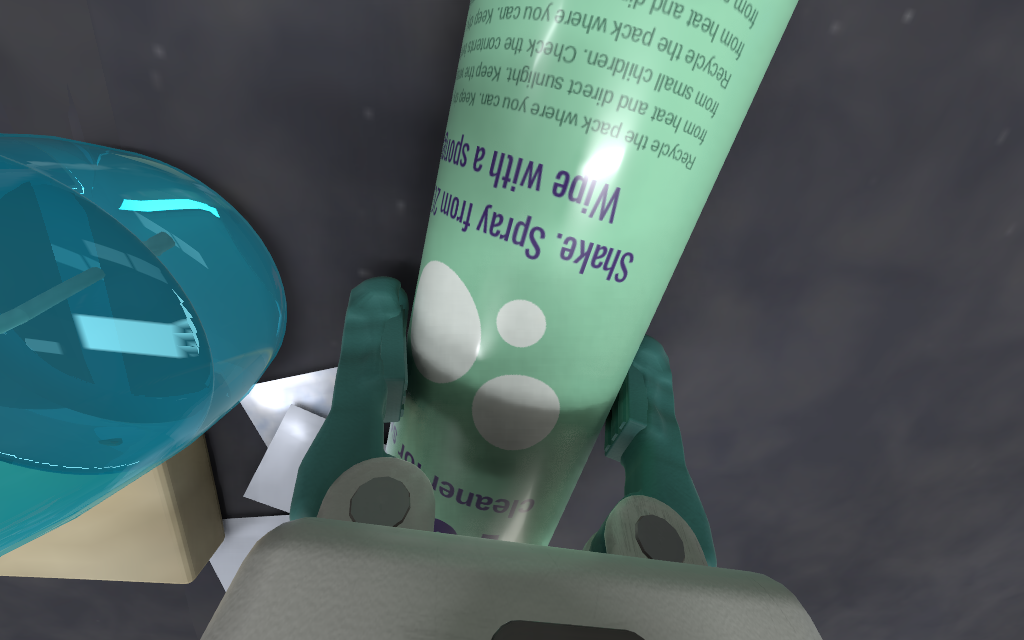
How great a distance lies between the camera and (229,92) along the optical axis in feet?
0.368

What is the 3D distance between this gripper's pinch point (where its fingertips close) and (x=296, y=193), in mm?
88

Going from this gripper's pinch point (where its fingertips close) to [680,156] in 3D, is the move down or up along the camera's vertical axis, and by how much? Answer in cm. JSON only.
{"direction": "up", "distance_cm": 3.4}

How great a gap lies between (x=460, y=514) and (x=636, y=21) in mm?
110

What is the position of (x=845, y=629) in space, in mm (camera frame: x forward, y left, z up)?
(252, -231, -215)

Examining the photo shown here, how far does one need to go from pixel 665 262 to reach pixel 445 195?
50 mm

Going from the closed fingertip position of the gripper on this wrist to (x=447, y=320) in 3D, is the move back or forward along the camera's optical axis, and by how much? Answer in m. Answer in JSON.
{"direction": "back", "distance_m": 0.041}

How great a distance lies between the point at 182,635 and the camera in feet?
0.704

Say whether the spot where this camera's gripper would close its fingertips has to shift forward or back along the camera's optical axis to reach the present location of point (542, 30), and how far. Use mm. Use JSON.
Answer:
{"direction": "back", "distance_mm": 64}

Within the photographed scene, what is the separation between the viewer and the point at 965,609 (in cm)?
25.1

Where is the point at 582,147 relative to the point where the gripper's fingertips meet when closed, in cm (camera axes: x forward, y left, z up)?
(-6.1, -1.2, 3.4)

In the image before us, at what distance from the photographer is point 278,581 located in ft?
0.120

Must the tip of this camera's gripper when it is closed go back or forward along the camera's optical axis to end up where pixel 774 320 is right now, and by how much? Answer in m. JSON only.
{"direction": "forward", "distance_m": 0.031}

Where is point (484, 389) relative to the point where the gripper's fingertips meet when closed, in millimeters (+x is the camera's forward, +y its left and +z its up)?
(-41, 7, -11)

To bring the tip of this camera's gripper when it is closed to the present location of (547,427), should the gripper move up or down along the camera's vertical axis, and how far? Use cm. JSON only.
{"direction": "down", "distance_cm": 2.1}

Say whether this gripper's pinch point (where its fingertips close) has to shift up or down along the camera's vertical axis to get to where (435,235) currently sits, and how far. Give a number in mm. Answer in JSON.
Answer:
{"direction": "up", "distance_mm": 24}

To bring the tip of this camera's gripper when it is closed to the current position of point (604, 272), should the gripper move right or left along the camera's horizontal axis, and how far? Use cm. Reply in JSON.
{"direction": "right", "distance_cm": 1.8}

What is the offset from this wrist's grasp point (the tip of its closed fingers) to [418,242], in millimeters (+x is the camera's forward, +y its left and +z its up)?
(10, 35, 33)

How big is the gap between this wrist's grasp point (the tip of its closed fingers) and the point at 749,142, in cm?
10.5
